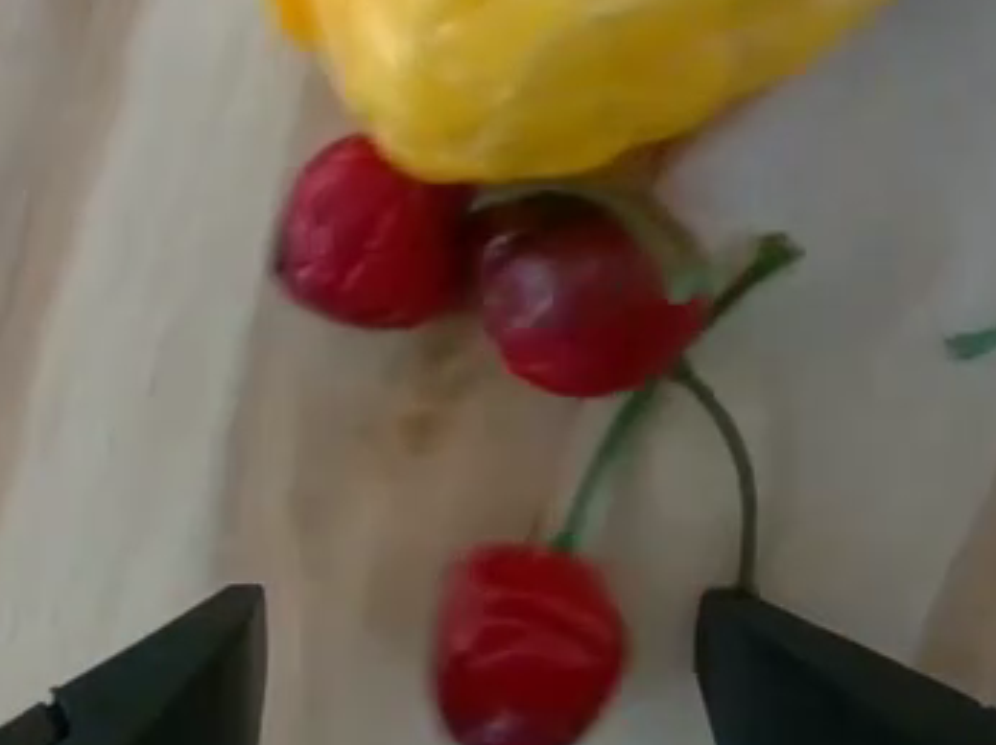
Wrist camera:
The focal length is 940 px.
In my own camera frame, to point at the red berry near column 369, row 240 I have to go up.
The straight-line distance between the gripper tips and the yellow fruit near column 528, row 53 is 0.064 m.
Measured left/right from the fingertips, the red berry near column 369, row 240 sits 0.013 m to the left.
